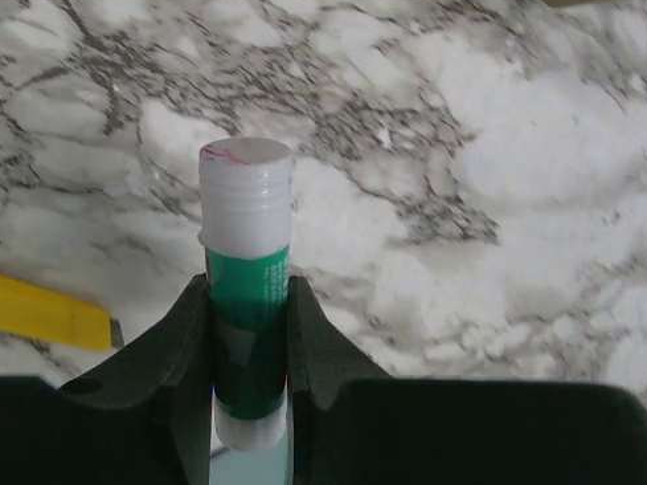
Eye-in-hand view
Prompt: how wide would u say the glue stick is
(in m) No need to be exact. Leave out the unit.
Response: 0.02

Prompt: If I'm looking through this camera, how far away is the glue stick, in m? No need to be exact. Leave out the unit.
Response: 0.11

